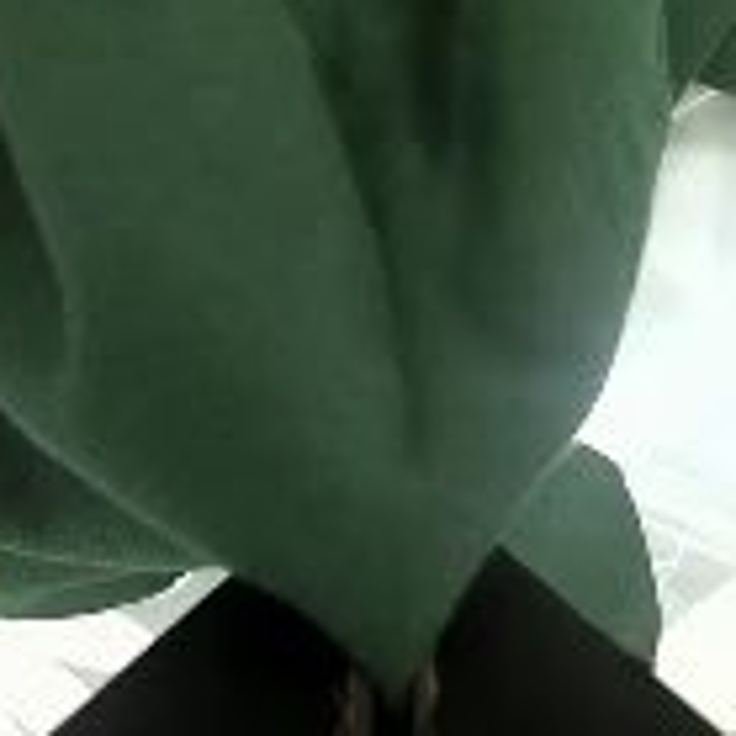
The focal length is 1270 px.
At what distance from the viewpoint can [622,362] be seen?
32.6 cm

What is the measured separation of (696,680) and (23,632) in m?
0.191

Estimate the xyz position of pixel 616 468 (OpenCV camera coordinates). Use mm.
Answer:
(64, 26, 326)

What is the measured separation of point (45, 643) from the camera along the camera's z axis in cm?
27.0

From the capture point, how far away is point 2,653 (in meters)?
0.266

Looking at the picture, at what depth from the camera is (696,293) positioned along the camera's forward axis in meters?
0.334

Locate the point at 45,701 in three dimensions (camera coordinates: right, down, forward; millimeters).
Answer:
(-68, 71, 273)

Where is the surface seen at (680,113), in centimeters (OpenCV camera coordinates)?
(7.9, -6.5, 32.0)

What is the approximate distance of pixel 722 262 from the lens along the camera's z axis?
336mm

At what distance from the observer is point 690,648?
14.04 inches

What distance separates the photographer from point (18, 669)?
0.269m

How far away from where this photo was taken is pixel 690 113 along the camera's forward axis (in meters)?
0.321

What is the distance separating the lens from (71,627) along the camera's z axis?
0.893 ft

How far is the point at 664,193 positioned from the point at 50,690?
0.189 meters
